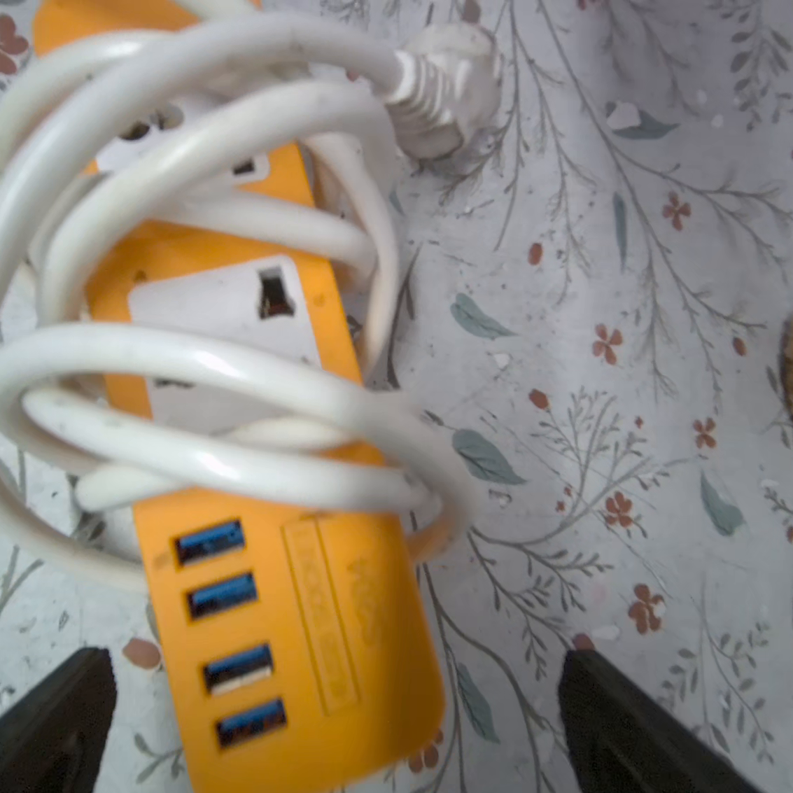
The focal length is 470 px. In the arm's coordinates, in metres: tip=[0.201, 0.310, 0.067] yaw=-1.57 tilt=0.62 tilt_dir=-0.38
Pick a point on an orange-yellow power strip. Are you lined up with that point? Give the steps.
Orange-yellow power strip: at (303, 669)
Spot straight below the gripper: (341, 679)
Offset right in the image ≈ -0.009 m
Offset up in the image ≈ 0.004 m
Image right, in the arm's axes = (cos(yaw), sin(yaw)) = (cos(-1.57), sin(-1.57)) = (0.001, -1.000)
Image up, in the arm's axes = (-sin(yaw), cos(yaw)) = (1.000, 0.001)
Move = offset right × image right + offset up × image up = -0.009 × (0.001, -1.000) + 0.004 × (1.000, 0.001) = (0.004, 0.009) m
Goal = tip + move = (0.201, 0.310) + (0.004, 0.009) = (0.205, 0.319) m
Length of the move = √(0.004² + 0.009²) = 0.010 m
Lined up (within 0.02 m)? 0.010 < 0.02, so yes
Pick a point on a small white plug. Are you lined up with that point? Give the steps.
Small white plug: at (443, 103)
Spot straight below the gripper: (341, 679)
Offset right in the image ≈ 0.030 m
Offset up in the image ≈ 0.131 m
Image right, in the arm's axes = (cos(yaw), sin(yaw)) = (cos(-1.57), sin(-1.57)) = (0.001, -1.000)
Image up, in the arm's axes = (-sin(yaw), cos(yaw)) = (1.000, 0.001)
Move = offset right × image right + offset up × image up = 0.030 × (0.001, -1.000) + 0.131 × (1.000, 0.001) = (0.131, -0.030) m
Goal = tip + move = (0.201, 0.310) + (0.131, -0.030) = (0.332, 0.280) m
Length of the move = √(0.131² + (-0.030)²) = 0.134 m
Lined up (within 0.02 m)? 0.134 ≥ 0.02, so no
